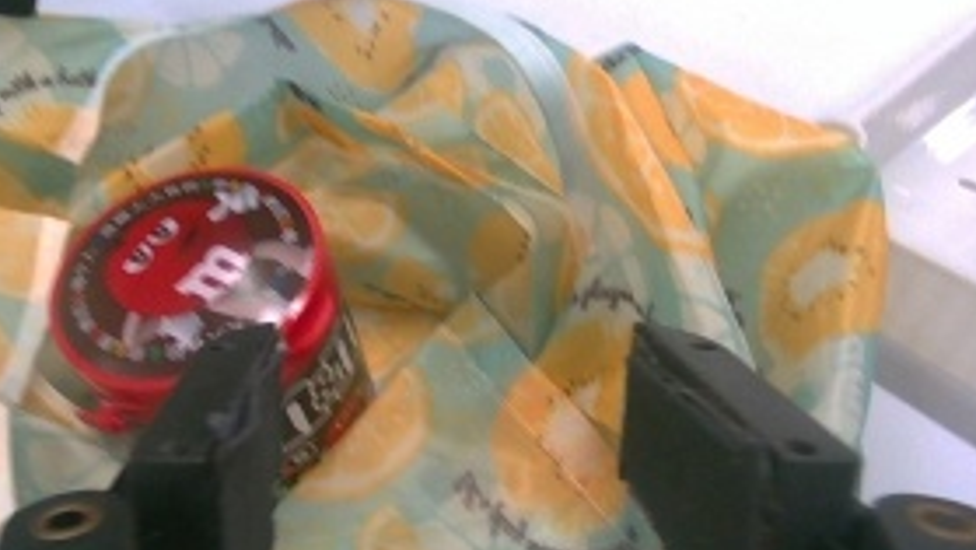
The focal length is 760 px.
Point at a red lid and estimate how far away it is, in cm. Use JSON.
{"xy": [197, 260], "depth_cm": 16.8}
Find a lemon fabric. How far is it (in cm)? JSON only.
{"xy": [564, 194], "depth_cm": 19.5}
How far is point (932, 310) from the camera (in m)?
0.192
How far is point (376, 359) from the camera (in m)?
0.221
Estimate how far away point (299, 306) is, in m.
0.160
